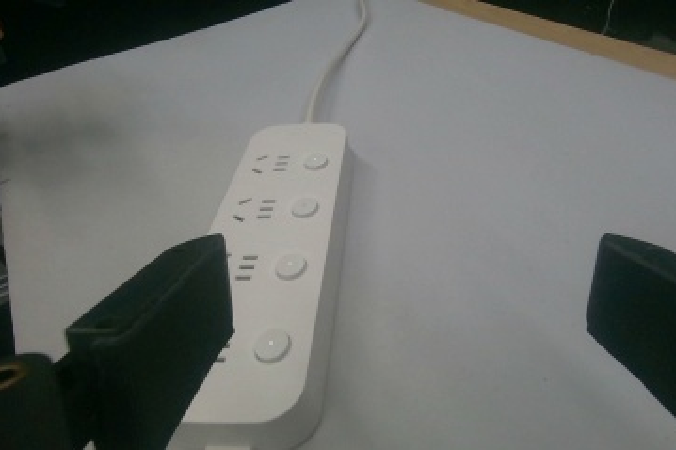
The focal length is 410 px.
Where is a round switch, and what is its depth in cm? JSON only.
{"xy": [272, 345], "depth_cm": 16.9}
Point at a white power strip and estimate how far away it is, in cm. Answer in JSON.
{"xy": [255, 409], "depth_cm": 15.1}
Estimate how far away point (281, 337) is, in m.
0.17
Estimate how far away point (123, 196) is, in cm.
30.0
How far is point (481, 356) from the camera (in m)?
0.20
